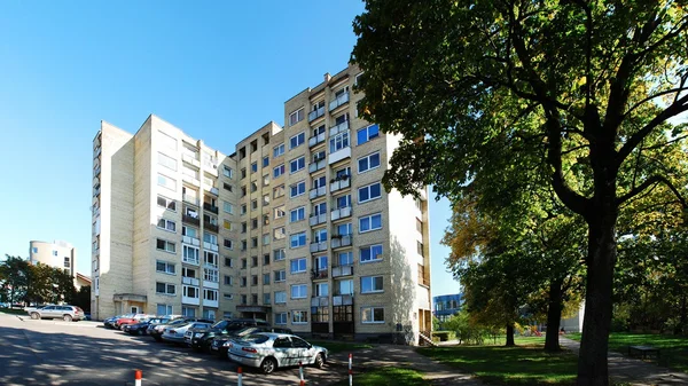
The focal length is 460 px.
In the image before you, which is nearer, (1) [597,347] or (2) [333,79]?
(1) [597,347]

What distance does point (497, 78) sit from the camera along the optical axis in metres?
11.5

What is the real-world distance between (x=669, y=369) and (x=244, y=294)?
46.6 metres

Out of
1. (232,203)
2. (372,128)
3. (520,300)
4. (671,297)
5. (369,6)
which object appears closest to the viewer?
(369,6)

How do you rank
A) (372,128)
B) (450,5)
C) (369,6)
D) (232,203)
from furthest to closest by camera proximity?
(232,203)
(372,128)
(369,6)
(450,5)

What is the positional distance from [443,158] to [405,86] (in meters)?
2.62

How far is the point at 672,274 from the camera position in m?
17.9

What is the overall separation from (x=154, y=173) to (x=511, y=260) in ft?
131

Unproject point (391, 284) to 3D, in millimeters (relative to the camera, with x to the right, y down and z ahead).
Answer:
(3759, 7247, 36031)

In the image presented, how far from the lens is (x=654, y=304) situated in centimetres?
2105

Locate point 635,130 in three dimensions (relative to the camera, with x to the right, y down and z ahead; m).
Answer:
(9.76, -2.11, 15.26)

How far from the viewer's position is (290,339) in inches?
744

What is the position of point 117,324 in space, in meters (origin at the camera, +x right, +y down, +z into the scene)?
(-17.35, 10.10, 34.94)

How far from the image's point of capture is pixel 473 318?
31.3 meters

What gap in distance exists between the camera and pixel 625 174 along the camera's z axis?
646 inches

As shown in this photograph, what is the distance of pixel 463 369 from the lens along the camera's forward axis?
1884cm

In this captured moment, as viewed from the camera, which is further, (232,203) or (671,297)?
(232,203)

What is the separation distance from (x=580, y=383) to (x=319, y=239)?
32.8 metres

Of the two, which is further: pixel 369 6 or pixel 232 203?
pixel 232 203

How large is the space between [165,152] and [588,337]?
48398mm

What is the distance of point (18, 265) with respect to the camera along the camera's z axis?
64.2 metres

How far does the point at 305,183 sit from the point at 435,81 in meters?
33.8

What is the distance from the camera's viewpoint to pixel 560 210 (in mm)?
19672
